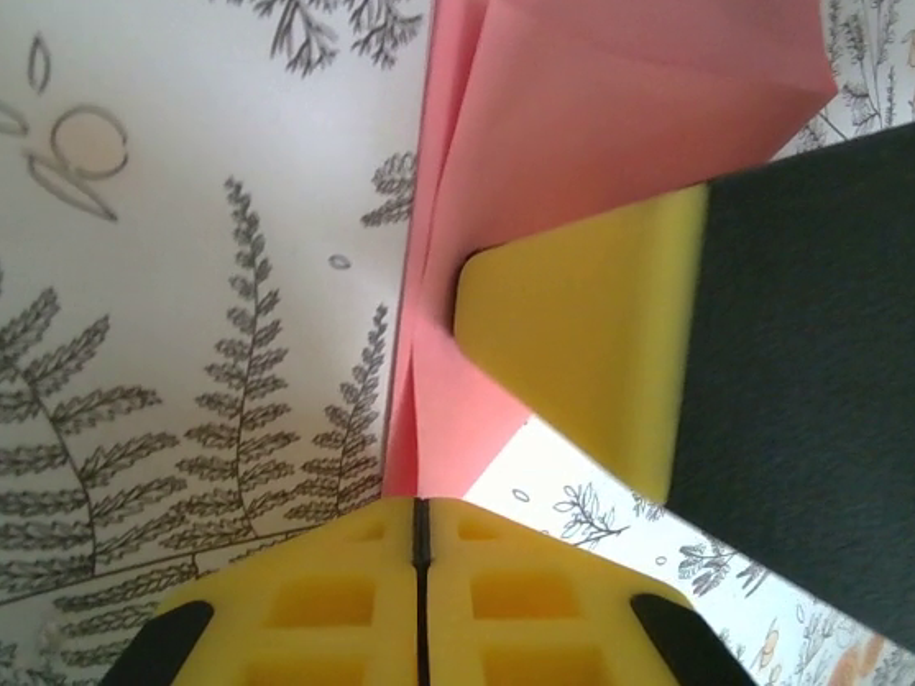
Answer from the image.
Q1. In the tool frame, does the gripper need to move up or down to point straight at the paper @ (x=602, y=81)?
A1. Up.

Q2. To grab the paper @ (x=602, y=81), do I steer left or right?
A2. Right.

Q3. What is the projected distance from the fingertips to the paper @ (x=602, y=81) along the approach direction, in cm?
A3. Roughly 4.7 centimeters.

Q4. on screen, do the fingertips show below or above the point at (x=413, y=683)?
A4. Above.

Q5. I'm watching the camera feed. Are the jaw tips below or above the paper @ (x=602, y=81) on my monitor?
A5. Below.

